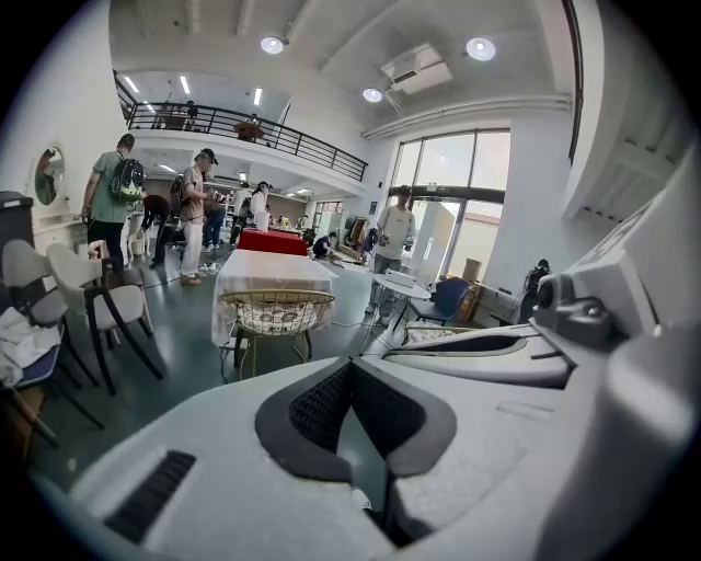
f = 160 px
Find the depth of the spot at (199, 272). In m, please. 1.98
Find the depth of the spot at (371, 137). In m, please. 4.80
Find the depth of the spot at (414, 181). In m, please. 4.31
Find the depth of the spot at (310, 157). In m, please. 4.39
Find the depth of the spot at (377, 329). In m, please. 1.87
